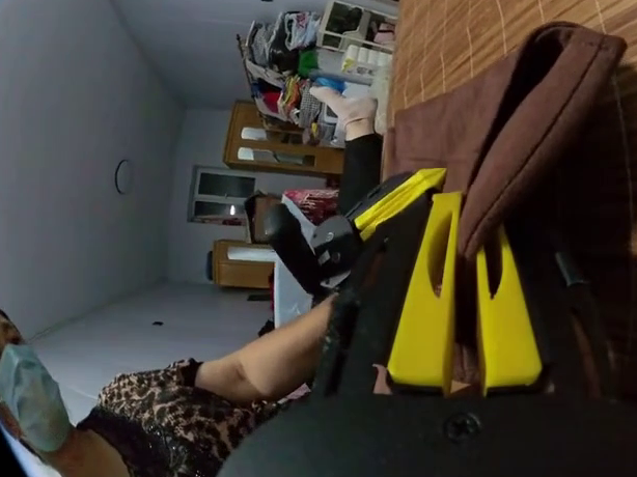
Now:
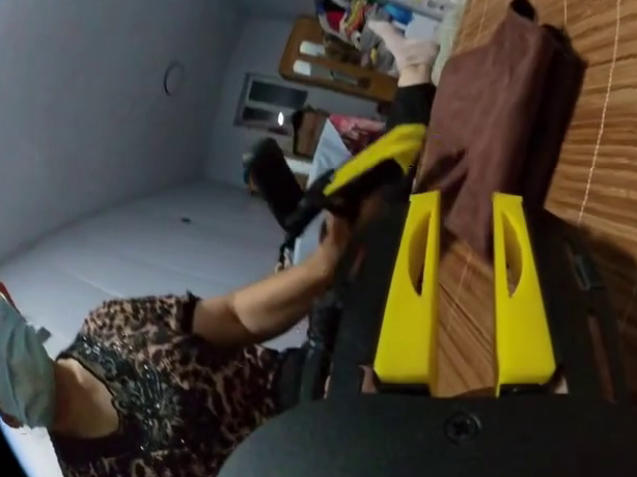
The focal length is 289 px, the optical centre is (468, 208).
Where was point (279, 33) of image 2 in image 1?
[219, 121]
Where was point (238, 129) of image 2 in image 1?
[192, 225]
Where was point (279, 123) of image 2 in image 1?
[232, 214]
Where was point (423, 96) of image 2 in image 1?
[374, 146]
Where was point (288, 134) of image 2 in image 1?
[243, 223]
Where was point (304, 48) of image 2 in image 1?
[245, 133]
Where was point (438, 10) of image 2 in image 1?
[367, 75]
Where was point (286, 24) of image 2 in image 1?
[225, 111]
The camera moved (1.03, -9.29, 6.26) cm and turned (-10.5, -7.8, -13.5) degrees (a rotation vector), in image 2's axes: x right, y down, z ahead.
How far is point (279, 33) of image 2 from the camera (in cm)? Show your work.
Same point in image 1: (219, 121)
Lens distortion: too large to triangulate
Depth by eye ≈ 443.5 cm
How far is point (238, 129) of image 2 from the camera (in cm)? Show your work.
Same point in image 1: (192, 225)
Lens distortion: too large to triangulate
Depth by eye ≈ 470.5 cm
